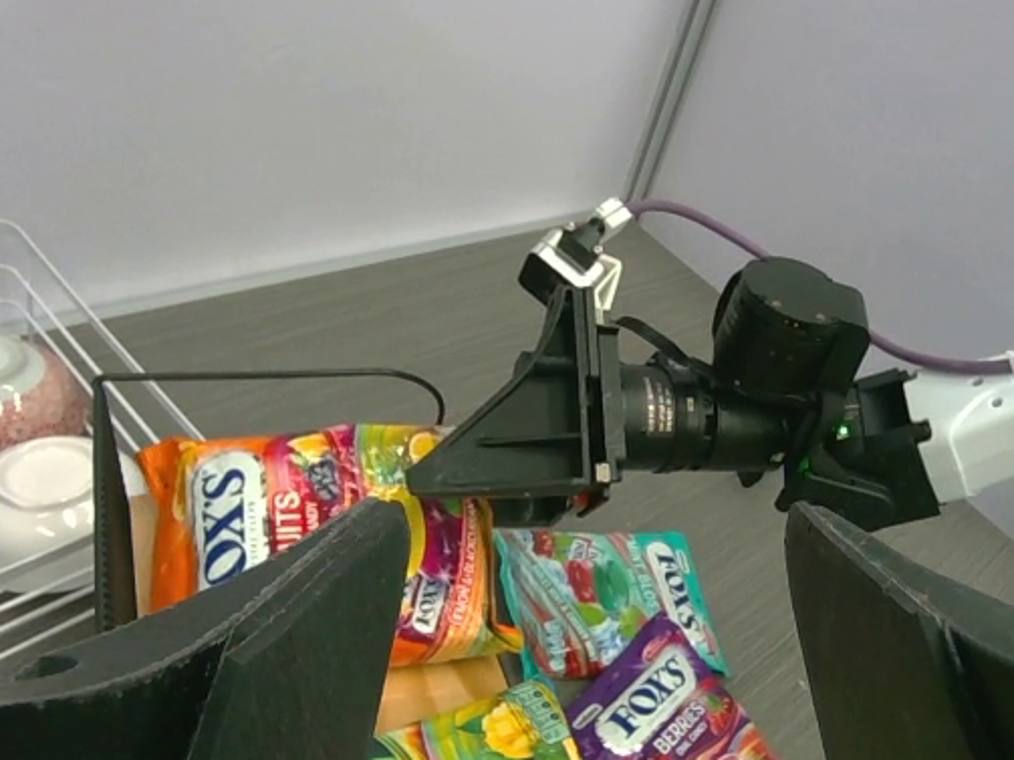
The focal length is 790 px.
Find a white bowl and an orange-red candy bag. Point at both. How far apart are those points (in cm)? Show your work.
White bowl: pixel (31, 507), depth ≈ 46.3 cm
Orange-red candy bag: pixel (236, 500), depth ≈ 36.0 cm
Difference across the image ≈ 17.3 cm
Depth difference = 46.3 − 36.0 = 10.3 cm
Total distance = √(difference across the image² + depth difference²) = √(17.3² + 10.3²) = 20.1 cm
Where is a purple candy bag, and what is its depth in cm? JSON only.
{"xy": [666, 738], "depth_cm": 50.9}
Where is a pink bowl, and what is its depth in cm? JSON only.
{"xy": [21, 394], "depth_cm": 52.9}
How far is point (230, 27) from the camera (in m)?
0.624
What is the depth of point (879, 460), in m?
0.413
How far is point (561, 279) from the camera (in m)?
0.430
